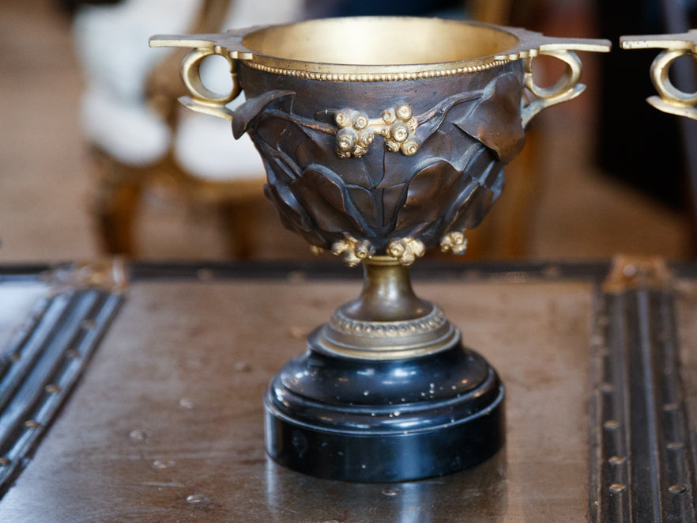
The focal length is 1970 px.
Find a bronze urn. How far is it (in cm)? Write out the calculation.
Location: (382, 206)
Opposite edges: (378, 17), (386, 479)
Apparent span = sqrt((386 - 378)**2 + (479 - 17)**2) = 462 px
Real span ~ 17.8 cm
Depth = focal length * real span / apparent span = 1970 * 17.8 / 462 = 75.9 cm
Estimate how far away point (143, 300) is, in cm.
96.2
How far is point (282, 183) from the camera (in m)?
0.743
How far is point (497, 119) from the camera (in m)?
0.743
